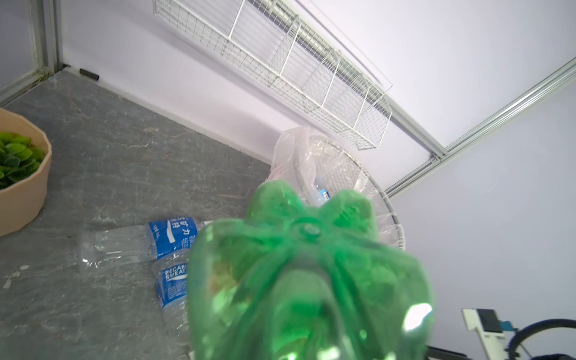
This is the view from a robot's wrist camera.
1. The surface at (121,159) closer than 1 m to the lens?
Yes
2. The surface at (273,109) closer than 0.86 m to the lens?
Yes
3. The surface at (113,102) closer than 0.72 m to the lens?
Yes
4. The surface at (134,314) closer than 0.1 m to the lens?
No
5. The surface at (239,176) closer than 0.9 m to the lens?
Yes
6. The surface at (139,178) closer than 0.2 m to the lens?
No
